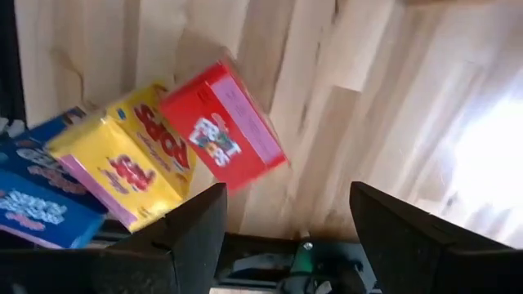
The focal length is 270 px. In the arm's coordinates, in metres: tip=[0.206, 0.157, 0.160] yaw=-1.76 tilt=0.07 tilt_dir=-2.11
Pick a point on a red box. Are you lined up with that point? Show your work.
Red box: at (209, 110)
Going straight down, the gripper lands at: (279, 148)
Error right in the picture ≈ -0.038 m
Error up in the picture ≈ 0.024 m
Picture right, in the arm's axes = (cos(yaw), sin(yaw)) = (cos(-1.76), sin(-1.76)) = (-0.188, -0.982)
Picture up, in the arm's axes = (-sin(yaw), cos(yaw)) = (0.982, -0.188)
Move = error right * picture right + error up * picture up = -0.038 * (-0.188, -0.982) + 0.024 * (0.982, -0.188) = (0.031, 0.033) m
Target = tip + move = (0.206, 0.157) + (0.031, 0.033) = (0.237, 0.190) m
Distance to move = sqrt(0.031^2 + 0.033^2) = 0.045 m
Lined up (within 0.02 m)? 0.045 >= 0.02, so no
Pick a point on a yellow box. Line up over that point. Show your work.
Yellow box: at (122, 151)
Going straight down, the gripper lands at: (279, 148)
Error right in the picture ≈ -0.085 m
Error up in the picture ≈ 0.004 m
Picture right, in the arm's axes = (cos(yaw), sin(yaw)) = (cos(-1.76), sin(-1.76)) = (-0.188, -0.982)
Picture up, in the arm's axes = (-sin(yaw), cos(yaw)) = (0.982, -0.188)
Move = error right * picture right + error up * picture up = -0.085 * (-0.188, -0.982) + 0.004 * (0.982, -0.188) = (0.020, 0.083) m
Target = tip + move = (0.206, 0.157) + (0.020, 0.083) = (0.226, 0.240) m
Distance to move = sqrt(0.020^2 + 0.083^2) = 0.085 m
Lined up already (within 0.02 m)? 0.085 >= 0.02, so no
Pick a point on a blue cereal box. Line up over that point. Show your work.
Blue cereal box: at (51, 211)
Going straight down, the gripper lands at: (279, 148)
Error right in the picture ≈ -0.130 m
Error up in the picture ≈ -0.031 m
Picture right, in the arm's axes = (cos(yaw), sin(yaw)) = (cos(-1.76), sin(-1.76)) = (-0.188, -0.982)
Picture up, in the arm's axes = (-sin(yaw), cos(yaw)) = (0.982, -0.188)
Move = error right * picture right + error up * picture up = -0.130 * (-0.188, -0.982) + (-0.031) * (0.982, -0.188) = (-0.006, 0.133) m
Target = tip + move = (0.206, 0.157) + (-0.006, 0.133) = (0.200, 0.290) m
Distance to move = sqrt((-0.006)^2 + 0.133^2) = 0.133 m
Lined up already (within 0.02 m)? 0.133 >= 0.02, so no
